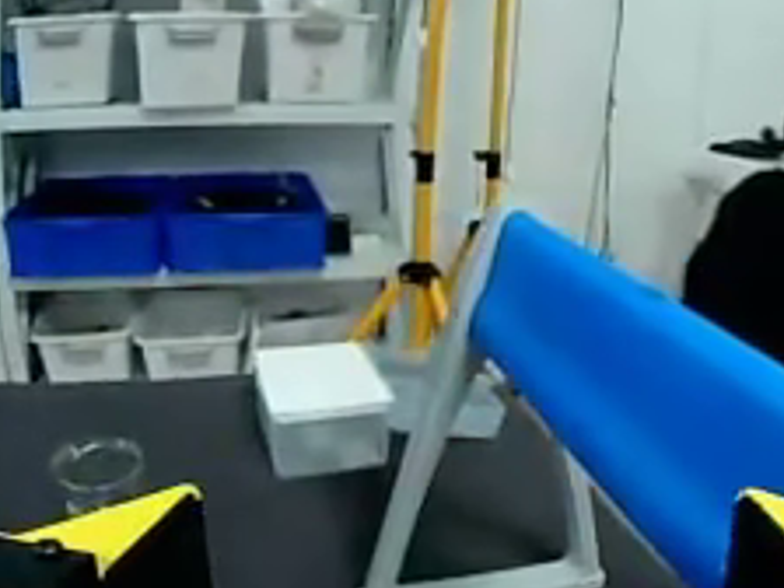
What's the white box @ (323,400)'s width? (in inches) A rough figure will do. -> About 4 inches.
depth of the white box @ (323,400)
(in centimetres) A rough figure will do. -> About 59 centimetres.
